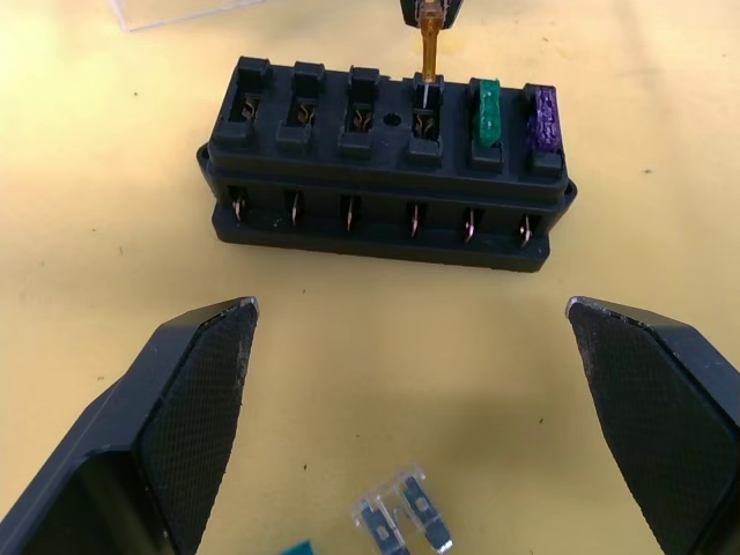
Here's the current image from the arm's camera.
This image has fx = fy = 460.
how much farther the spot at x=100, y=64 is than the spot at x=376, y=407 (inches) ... 2.0
